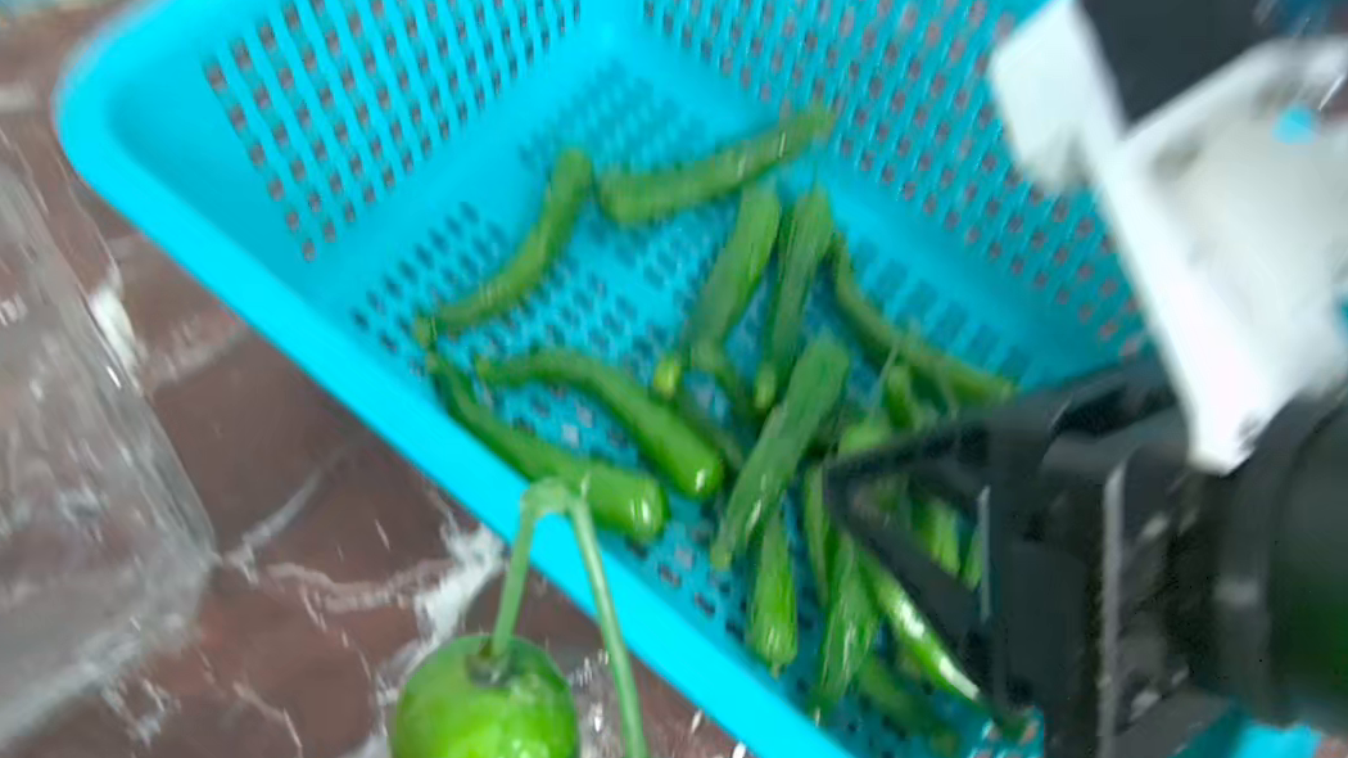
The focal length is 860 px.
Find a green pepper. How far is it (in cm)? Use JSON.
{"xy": [663, 433], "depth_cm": 32.3}
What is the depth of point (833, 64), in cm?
35.7
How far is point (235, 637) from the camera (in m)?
0.291
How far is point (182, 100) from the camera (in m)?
0.262
